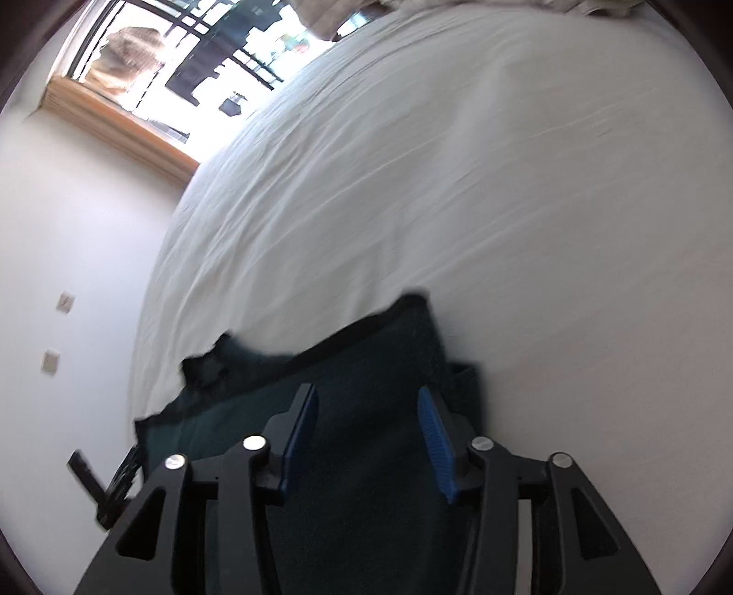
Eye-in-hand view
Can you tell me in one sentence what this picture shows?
A robot gripper reaches over a dark piece of fabric lying on a pale, slightly wrinkled sheet, with a white wall and a bright window in the background.
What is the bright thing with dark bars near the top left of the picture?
It is a window with dark bars across it.
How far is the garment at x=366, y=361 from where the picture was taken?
about 16.0 centimeters
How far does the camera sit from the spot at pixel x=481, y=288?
about 15.2 centimeters
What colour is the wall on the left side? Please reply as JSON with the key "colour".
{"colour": "white"}
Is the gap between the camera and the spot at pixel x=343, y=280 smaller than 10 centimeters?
no
